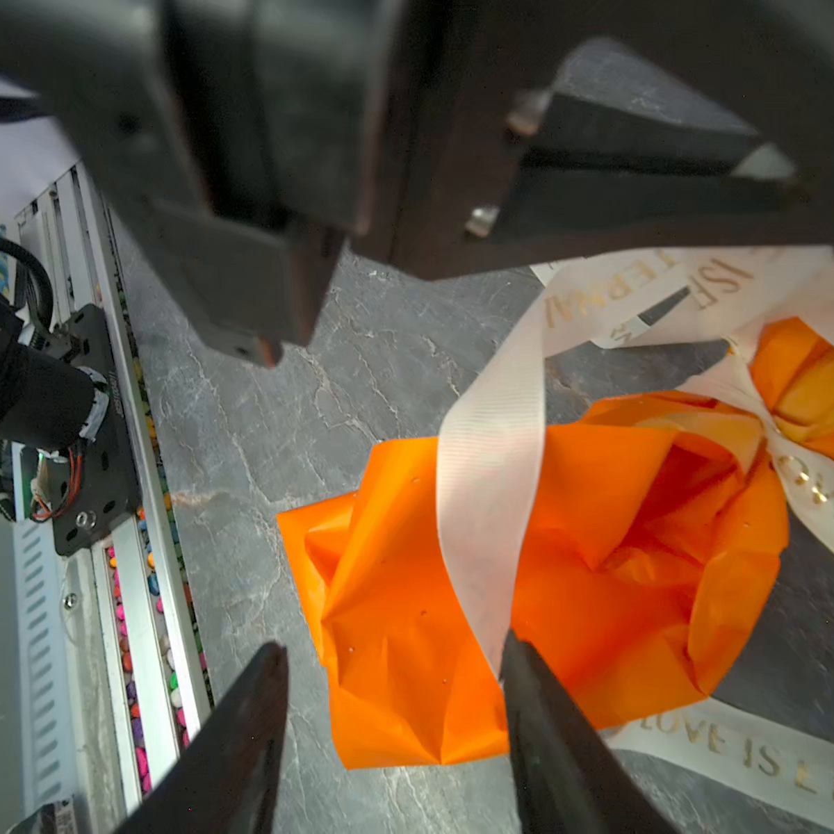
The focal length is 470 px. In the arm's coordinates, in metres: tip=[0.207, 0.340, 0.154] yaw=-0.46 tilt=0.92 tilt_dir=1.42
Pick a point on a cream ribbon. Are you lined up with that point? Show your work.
Cream ribbon: at (824, 783)
Spot straight below the gripper: (475, 643)
Error right in the image ≈ 0.108 m
Error up in the image ≈ -0.044 m
Image right, in the arm's axes = (cos(yaw), sin(yaw)) = (cos(-0.46), sin(-0.46)) = (0.896, -0.444)
Image up, in the arm's axes = (-sin(yaw), cos(yaw)) = (0.444, 0.896)
Move = error right × image right + error up × image up = 0.108 × (0.896, -0.444) + (-0.044) × (0.444, 0.896) = (0.077, -0.087) m
New position = tip + move = (0.207, 0.340) + (0.077, -0.087) = (0.284, 0.253) m
Length of the move = √(0.077² + (-0.087)²) = 0.116 m
Lined up (within 0.02 m)? 0.116 ≥ 0.02, so no
